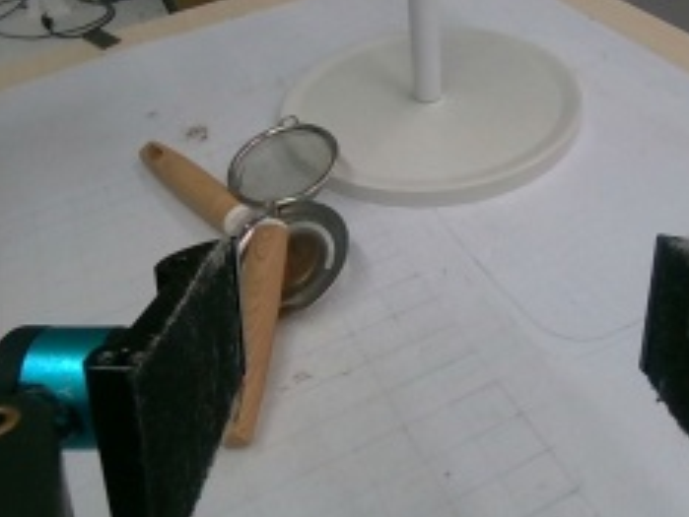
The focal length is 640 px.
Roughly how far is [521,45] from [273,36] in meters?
0.221

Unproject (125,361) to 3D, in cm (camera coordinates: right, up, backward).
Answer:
(-2.3, -1.1, -6.9)

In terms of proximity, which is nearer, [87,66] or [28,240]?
[28,240]

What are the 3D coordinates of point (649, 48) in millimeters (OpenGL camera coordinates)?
(233, 160, -476)

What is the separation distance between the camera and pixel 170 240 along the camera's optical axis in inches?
15.31

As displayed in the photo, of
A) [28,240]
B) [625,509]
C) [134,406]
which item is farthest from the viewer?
[28,240]

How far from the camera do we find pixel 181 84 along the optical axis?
529 millimetres

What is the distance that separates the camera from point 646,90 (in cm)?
43.6

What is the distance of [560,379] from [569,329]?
29 millimetres

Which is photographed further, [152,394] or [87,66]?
[87,66]

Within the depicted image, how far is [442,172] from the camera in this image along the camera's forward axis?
383 mm

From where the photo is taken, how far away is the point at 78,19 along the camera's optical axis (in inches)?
81.79

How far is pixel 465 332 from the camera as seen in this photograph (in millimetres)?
308

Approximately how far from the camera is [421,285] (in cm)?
33.5

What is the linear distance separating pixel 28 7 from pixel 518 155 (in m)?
2.307

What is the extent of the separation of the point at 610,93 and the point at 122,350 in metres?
0.441

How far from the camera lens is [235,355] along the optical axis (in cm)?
10.3

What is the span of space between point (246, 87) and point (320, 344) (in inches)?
10.70

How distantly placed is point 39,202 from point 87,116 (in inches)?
4.14

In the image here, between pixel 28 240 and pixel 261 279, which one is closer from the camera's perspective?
pixel 261 279

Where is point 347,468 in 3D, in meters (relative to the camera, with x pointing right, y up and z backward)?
(0.002, -0.087, -0.268)

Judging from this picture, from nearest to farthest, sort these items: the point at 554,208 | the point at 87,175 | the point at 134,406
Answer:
the point at 134,406, the point at 554,208, the point at 87,175

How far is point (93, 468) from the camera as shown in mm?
286
